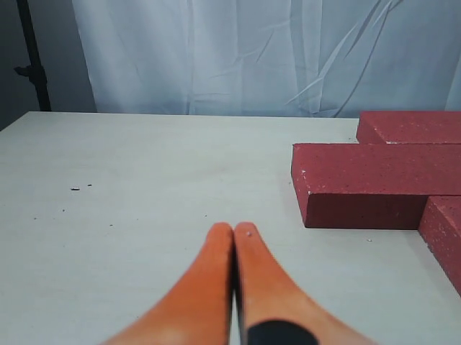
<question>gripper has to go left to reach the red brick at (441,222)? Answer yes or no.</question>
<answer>no</answer>
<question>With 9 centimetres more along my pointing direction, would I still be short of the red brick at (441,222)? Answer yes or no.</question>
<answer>yes</answer>
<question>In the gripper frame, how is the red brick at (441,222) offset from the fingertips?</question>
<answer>right 20.9 centimetres, then down 11.5 centimetres, then forward 21.0 centimetres</answer>
